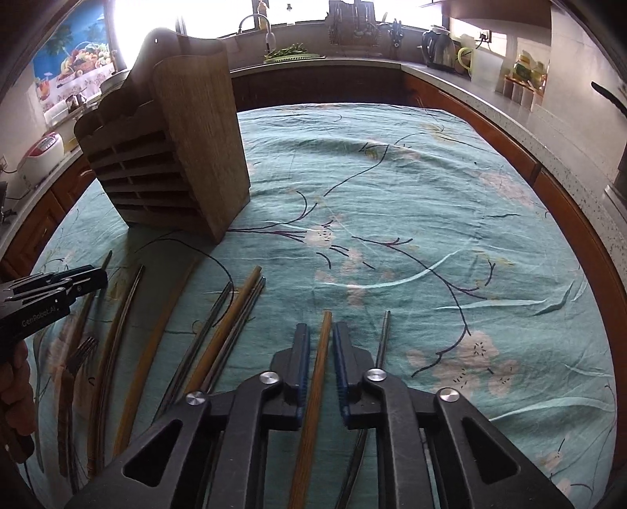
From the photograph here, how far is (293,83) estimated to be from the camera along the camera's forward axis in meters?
0.883

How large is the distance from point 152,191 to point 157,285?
7.2 centimetres

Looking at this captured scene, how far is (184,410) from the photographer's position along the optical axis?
5.8 cm

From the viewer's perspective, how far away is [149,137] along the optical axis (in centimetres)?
10.3

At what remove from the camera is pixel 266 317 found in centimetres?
13.4

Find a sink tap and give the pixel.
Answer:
[268, 40]

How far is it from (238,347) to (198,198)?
9.7cm

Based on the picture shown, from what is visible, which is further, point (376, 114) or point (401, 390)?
point (376, 114)

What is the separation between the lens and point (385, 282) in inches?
5.59

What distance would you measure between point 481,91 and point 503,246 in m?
0.610

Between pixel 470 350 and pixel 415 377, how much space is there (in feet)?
0.121

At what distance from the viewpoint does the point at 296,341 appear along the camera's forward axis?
10.3 cm

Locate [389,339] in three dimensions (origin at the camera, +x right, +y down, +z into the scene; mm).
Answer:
(38, 38, 120)

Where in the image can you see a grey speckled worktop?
(560, 129)

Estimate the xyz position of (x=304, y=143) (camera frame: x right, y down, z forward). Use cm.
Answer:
(-1.6, -14.8, 26.0)

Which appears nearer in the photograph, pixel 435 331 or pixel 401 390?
pixel 401 390

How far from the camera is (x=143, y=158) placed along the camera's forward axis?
11.9 cm

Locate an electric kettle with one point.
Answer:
[438, 49]

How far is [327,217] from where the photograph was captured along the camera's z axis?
7.08 inches

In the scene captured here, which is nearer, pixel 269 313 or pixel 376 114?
pixel 269 313
